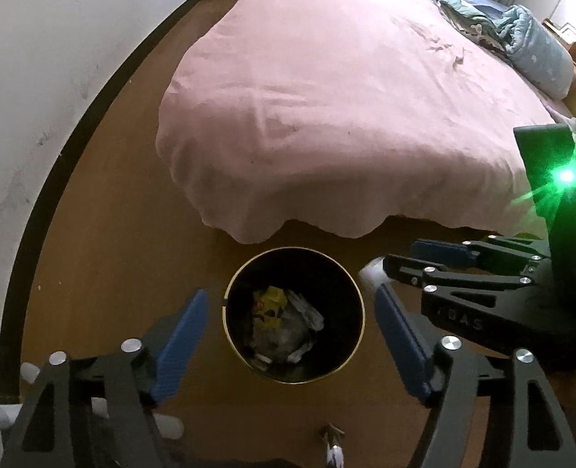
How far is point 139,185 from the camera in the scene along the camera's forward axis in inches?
29.67

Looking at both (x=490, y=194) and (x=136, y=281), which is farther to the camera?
(x=136, y=281)

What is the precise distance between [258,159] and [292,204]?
0.104 meters

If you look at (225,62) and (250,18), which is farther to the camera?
(250,18)

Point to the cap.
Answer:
(371, 274)

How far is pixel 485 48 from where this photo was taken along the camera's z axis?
1.039 m

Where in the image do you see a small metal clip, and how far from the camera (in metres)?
[335, 453], 0.458 metres

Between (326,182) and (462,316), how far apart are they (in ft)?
1.029

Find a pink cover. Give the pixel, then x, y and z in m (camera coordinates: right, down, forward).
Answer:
[332,106], at (0.074, -0.207, 0.415)

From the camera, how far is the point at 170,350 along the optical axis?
80 mm

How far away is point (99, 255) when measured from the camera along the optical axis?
641mm

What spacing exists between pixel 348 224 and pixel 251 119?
250 mm

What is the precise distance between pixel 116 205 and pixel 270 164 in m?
0.591

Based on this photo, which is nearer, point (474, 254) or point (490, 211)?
point (474, 254)

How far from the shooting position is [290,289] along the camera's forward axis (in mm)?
612

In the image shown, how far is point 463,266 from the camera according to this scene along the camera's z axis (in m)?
0.173

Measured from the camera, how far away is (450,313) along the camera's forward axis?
0.110 m

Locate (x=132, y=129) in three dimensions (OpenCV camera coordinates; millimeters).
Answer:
(-570, -373, 847)

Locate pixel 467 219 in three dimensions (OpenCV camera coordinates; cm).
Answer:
(42.5, -2.9, 55.9)

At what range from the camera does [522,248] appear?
0.480ft
